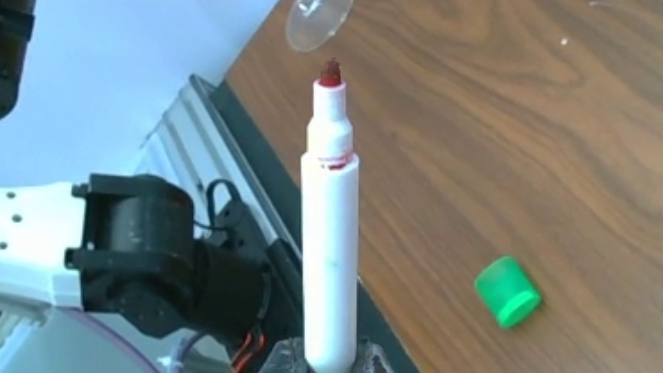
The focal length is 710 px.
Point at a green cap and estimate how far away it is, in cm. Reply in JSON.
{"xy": [509, 293], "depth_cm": 37.2}
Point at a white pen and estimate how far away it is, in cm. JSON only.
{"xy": [328, 235], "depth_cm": 11.4}
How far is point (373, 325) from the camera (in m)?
0.455
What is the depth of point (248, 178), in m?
0.597
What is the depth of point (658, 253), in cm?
34.0
